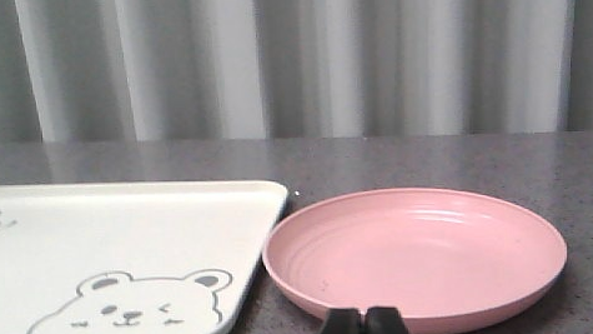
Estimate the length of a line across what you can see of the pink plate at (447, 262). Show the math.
True size ≈ 18.2 cm
Opposite edges: (265, 262), (563, 262)
Size in pixels = 563 − 265 = 298 px
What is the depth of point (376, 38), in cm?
76.0
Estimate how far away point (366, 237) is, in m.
0.46
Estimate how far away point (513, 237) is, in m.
0.44
